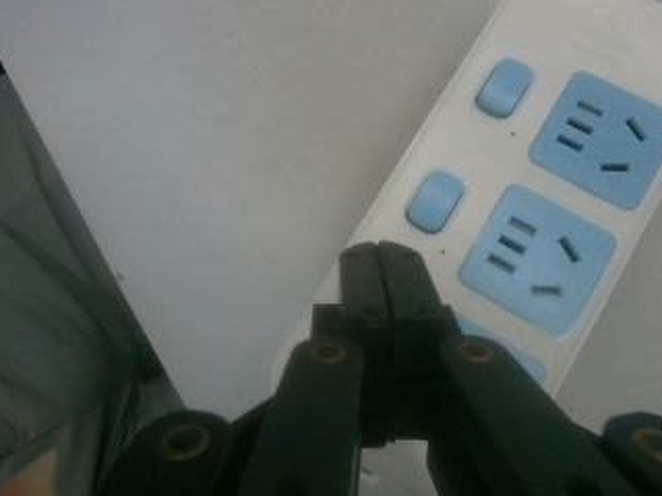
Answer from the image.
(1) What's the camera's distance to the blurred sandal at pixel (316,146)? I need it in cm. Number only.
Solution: Not in view
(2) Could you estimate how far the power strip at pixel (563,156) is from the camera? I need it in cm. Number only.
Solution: 13.0
